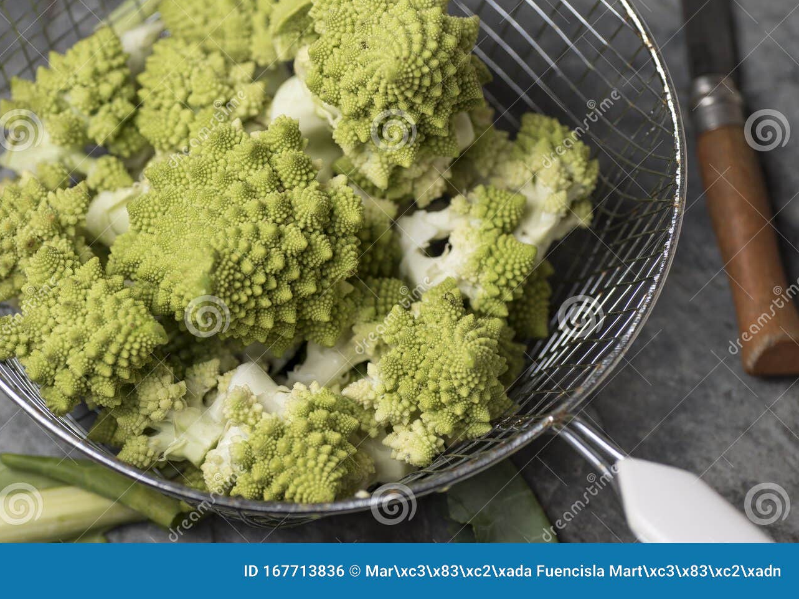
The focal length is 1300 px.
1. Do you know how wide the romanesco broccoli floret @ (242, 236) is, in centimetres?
Approximately 6.5cm
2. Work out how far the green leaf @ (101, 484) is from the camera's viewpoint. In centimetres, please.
Approximately 45.3cm
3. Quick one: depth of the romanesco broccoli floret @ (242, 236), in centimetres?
Approximately 39.5cm
